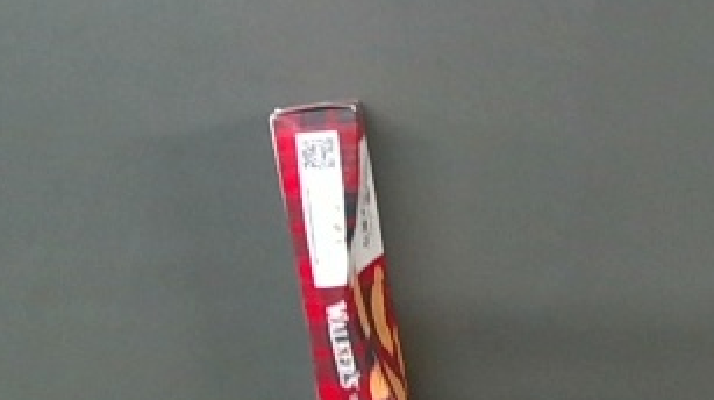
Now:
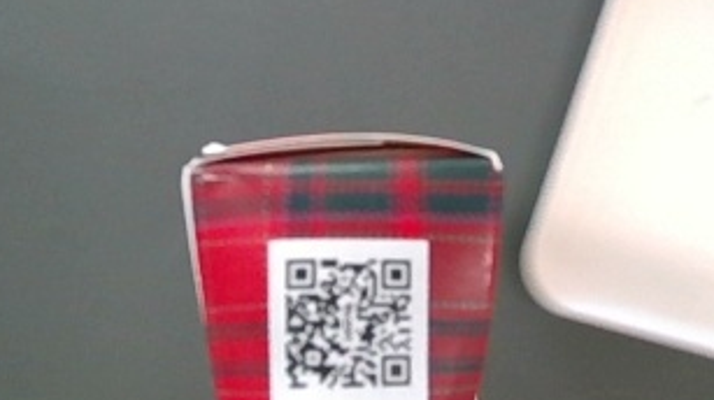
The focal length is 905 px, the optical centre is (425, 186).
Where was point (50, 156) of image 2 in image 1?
[431, 232]
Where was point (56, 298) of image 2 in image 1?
[460, 362]
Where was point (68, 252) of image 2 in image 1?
[463, 316]
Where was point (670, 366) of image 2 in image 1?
out of view
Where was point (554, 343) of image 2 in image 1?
out of view
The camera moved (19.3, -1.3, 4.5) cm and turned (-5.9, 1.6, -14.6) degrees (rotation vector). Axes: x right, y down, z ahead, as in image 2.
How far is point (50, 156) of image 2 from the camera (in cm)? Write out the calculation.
Match in image 1: (431, 232)
Lens distortion: small
Without the rotation = (431, 232) rotated by (5.9, -1.6, 14.6) degrees = (406, 137)
Shift in x = 406 - 50 = 356 px
Pixels from centre = 406 - 425 = -19 px
Depth = (focal length * move right - pixels from centre * move ahead) / shift = (905 * 19.3 - (-19) * 4.5) / 356 = (17466.5 - (-85.5)) / 356 = 17552 / 356 = 49.3 cm
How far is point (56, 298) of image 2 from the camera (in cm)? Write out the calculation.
Match in image 1: (460, 362)
Lens distortion: small
Without the rotation = (460, 362) rotated by (5.9, -1.6, 14.6) degrees = (402, 268)
Shift in x = 402 - 56 = 346 px
Pixels from centre = 402 - 425 = -23 px
Depth = (focal length * move right - pixels from centre * move ahead) / shift = (905 * 19.3 - (-23) * 4.5) / 346 = (17466.5 - (-103.5)) / 346 = 17570 / 346 = 50.8 cm
